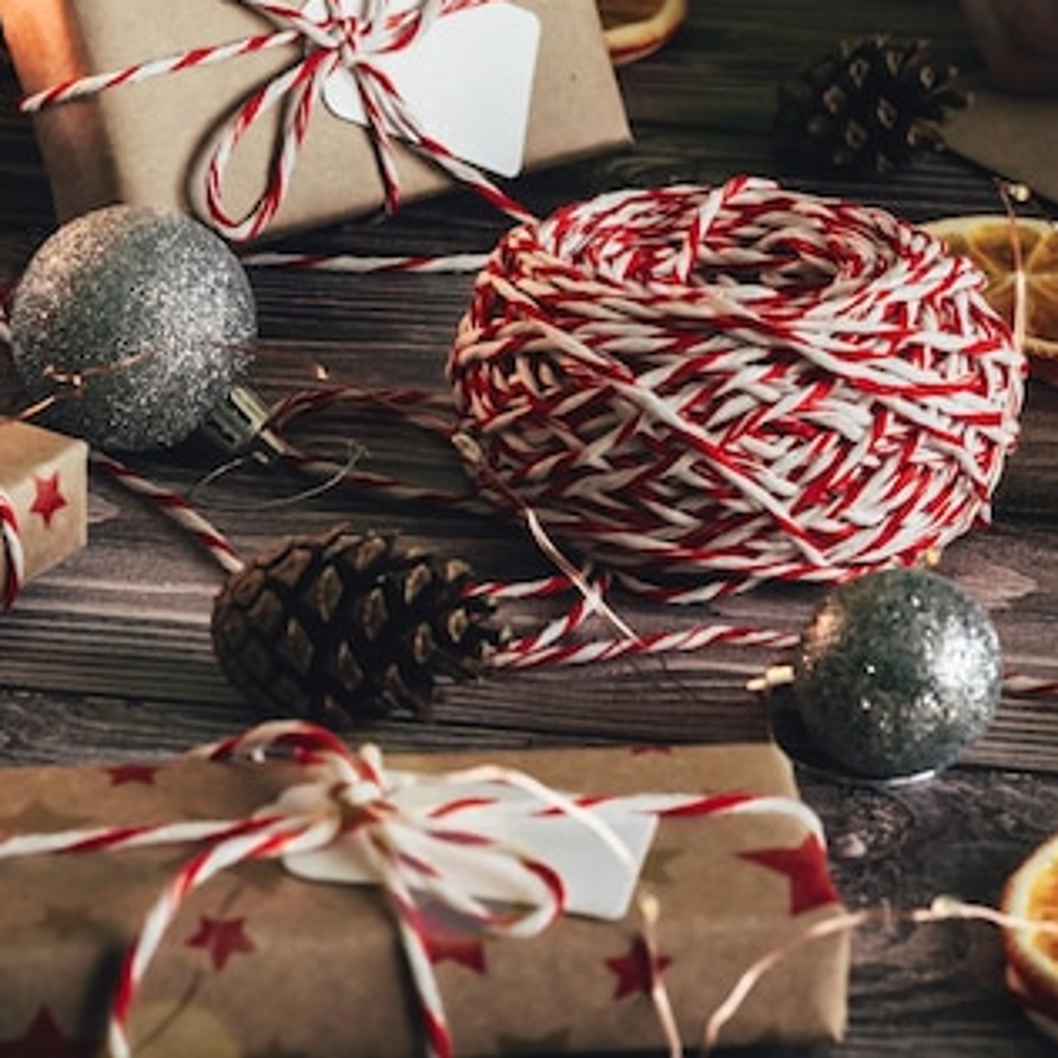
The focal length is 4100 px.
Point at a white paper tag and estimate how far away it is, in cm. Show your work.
Location: (513, 832)
Opposite edges: (279, 805), (644, 858)
Apparent span = sqrt((644 - 279)**2 + (858 - 805)**2) = 369 px
Real span ~ 5.5 cm
Depth = focal length * real span / apparent span = 4100 * 5.5 / 369 = 61.1 cm
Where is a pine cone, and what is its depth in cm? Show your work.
Location: (349, 627)
Opposite edges: (212, 631), (493, 627)
Apparent span = sqrt((493 - 212)**2 + (631 - 627)**2) = 281 px
Real span ~ 4.6 cm
Depth = focal length * real span / apparent span = 4100 * 4.6 / 281 = 67.1 cm
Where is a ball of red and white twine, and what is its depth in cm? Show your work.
Location: (738, 386)
Opposite edges: (450, 359), (1019, 406)
Apparent span = sqrt((1019 - 450)**2 + (406 - 359)**2) = 571 px
Real span ~ 9.8 cm
Depth = focal length * real span / apparent span = 4100 * 9.8 / 571 = 70.4 cm
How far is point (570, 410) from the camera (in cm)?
70.0
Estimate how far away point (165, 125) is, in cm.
78.9
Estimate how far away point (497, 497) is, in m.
0.727
